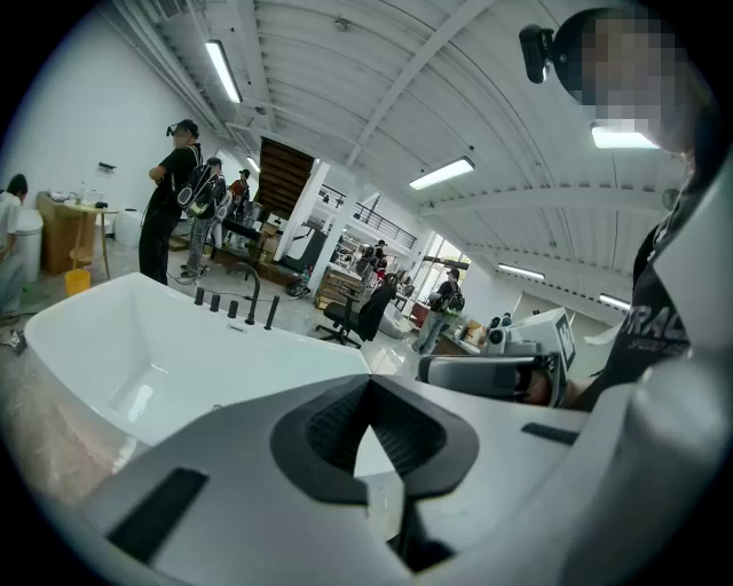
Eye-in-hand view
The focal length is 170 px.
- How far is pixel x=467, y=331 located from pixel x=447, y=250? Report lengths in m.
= 3.89
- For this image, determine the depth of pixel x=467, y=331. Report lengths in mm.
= 1998
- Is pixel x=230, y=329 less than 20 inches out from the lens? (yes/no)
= No
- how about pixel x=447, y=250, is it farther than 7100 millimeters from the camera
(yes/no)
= No
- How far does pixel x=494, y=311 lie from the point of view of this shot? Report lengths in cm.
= 463
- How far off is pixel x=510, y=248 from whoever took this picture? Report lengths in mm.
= 3116
